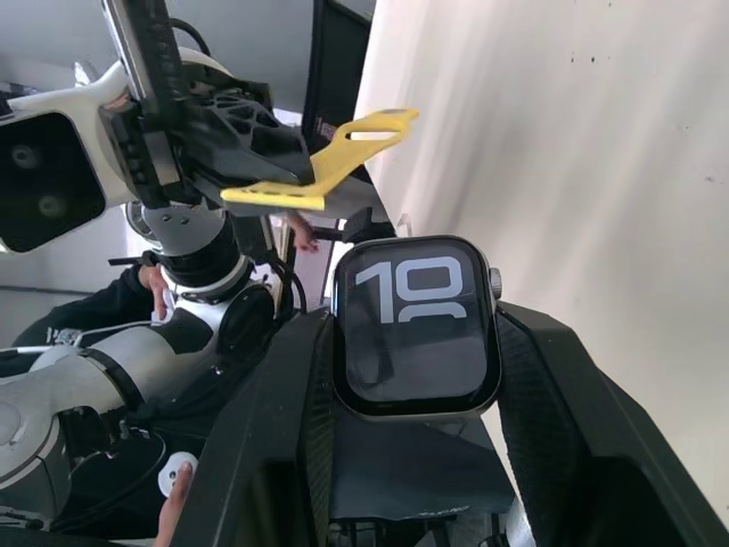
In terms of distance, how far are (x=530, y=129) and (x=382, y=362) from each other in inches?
6.72

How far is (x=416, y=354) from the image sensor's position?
0.289 feet

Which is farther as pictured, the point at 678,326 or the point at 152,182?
the point at 152,182

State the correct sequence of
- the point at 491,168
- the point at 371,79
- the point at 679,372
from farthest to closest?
1. the point at 371,79
2. the point at 491,168
3. the point at 679,372

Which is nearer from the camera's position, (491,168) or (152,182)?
(152,182)

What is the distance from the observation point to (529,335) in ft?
0.256

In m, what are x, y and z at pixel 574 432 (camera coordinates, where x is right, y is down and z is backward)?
(0.029, 0.021, -0.061)

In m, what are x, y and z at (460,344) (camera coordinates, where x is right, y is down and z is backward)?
(0.019, 0.014, -0.088)

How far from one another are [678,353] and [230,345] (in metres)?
0.306

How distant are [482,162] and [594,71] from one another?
0.291ft

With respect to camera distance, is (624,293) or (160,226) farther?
(160,226)

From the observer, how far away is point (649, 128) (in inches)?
5.76

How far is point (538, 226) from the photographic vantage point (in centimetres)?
20.0

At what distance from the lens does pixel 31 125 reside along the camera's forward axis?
154 millimetres

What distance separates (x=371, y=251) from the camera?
0.325ft

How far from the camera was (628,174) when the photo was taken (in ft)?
0.502

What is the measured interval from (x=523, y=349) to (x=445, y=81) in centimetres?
29.3

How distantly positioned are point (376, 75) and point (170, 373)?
15.95 inches

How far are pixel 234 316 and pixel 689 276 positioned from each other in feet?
1.002

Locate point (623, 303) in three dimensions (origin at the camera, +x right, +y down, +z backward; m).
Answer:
(0.087, 0.009, -0.149)

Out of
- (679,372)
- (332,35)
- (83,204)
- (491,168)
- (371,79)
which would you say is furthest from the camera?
(332,35)

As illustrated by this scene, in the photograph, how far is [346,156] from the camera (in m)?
0.134

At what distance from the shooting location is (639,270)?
0.144m
